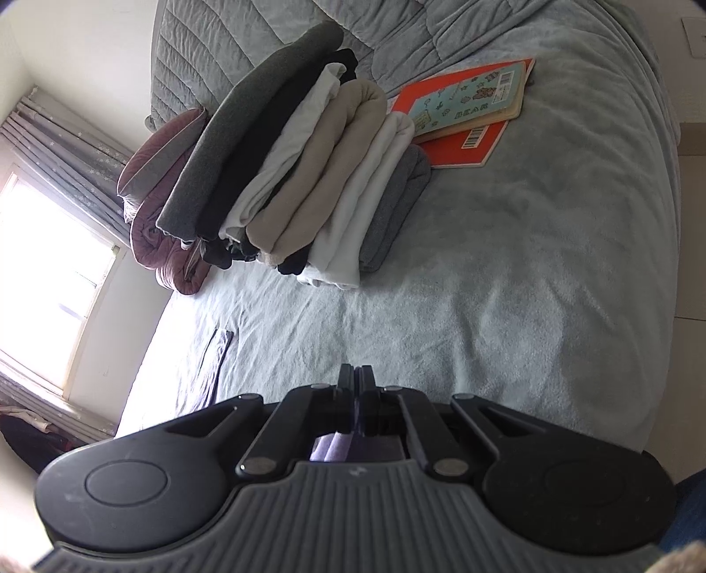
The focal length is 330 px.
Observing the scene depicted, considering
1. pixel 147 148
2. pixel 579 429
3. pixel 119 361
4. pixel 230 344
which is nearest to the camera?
pixel 579 429

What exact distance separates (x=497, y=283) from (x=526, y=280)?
2.0cm

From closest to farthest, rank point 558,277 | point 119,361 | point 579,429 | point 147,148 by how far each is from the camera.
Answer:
1. point 579,429
2. point 558,277
3. point 147,148
4. point 119,361

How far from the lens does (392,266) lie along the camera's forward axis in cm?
27.9

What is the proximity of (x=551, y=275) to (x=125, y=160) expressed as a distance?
2768 millimetres

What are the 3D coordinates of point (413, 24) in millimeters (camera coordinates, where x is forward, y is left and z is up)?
(358, -86, 396)

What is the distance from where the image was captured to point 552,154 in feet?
0.62

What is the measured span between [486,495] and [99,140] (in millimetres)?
2917

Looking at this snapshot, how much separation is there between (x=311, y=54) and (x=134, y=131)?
2158mm

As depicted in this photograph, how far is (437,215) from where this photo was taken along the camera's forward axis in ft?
0.86

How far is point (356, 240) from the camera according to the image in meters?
0.28

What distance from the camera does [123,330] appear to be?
2.11 meters

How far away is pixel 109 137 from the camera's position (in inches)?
71.58

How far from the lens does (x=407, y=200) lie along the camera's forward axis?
0.30 meters

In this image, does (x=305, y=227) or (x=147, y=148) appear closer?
(x=305, y=227)

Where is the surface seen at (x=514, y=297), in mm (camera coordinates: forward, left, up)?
(170, -90, -3)

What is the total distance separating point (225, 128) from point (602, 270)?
0.892 ft

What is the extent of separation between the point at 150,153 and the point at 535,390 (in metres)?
1.09

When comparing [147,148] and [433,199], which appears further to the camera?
[147,148]

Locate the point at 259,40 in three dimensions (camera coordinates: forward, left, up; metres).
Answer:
(0.528, 0.204, 0.542)

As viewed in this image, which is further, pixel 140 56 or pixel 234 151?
pixel 140 56

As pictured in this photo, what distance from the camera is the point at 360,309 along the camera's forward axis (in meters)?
0.28

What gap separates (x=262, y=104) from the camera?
9.15 inches
